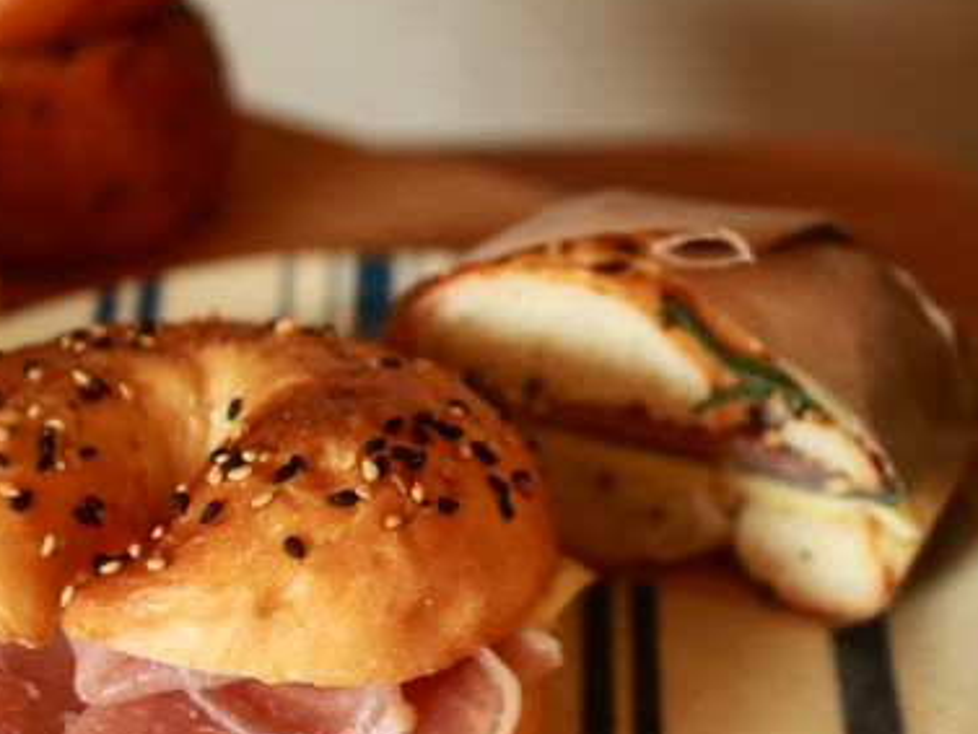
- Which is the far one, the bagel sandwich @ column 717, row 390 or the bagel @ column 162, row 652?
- The bagel sandwich lies farther out.
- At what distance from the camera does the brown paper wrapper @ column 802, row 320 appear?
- The depth is 40.9 cm.
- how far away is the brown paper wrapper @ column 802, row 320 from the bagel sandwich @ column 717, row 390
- That's roughly 1.7 cm.
